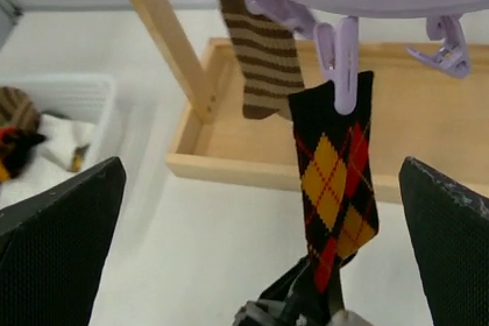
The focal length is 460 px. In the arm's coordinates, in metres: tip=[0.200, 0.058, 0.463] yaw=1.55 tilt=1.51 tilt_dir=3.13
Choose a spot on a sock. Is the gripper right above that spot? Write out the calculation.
Sock: at (264, 45)
Going straight down, the gripper lands at: (319, 298)
Gap right in the picture ≈ -0.036 m
Gap up in the picture ≈ 0.223 m
Picture right, in the arm's axes = (cos(yaw), sin(yaw)) = (cos(1.55), sin(1.55)) = (0.021, 1.000)
Picture up, in the arm's axes = (-sin(yaw), cos(yaw)) = (-1.000, 0.021)
Move = gap right × picture right + gap up × picture up = -0.036 × (0.021, 1.000) + 0.223 × (-1.000, 0.021) = (-0.224, -0.031) m
Goal = tip + move = (0.200, 0.058) + (-0.224, -0.031) = (-0.024, 0.027) m
Length of the move = √((-0.224)² + (-0.031)²) = 0.226 m
Lined up (within 0.02 m)? 0.226 ≥ 0.02, so no
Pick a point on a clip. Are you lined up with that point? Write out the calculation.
Clip: at (337, 44)
Going straight down, the gripper lands at: (319, 298)
Gap right in the picture ≈ 0.030 m
Gap up in the picture ≈ 0.115 m
Picture right, in the arm's axes = (cos(yaw), sin(yaw)) = (cos(1.55), sin(1.55)) = (0.021, 1.000)
Picture up, in the arm's axes = (-sin(yaw), cos(yaw)) = (-1.000, 0.021)
Move = gap right × picture right + gap up × picture up = 0.030 × (0.021, 1.000) + 0.115 × (-1.000, 0.021) = (-0.114, 0.032) m
Goal = tip + move = (0.200, 0.058) + (-0.114, 0.032) = (0.086, 0.090) m
Length of the move = √((-0.114)² + 0.032²) = 0.118 m
Lined up (within 0.02 m)? 0.118 ≥ 0.02, so no
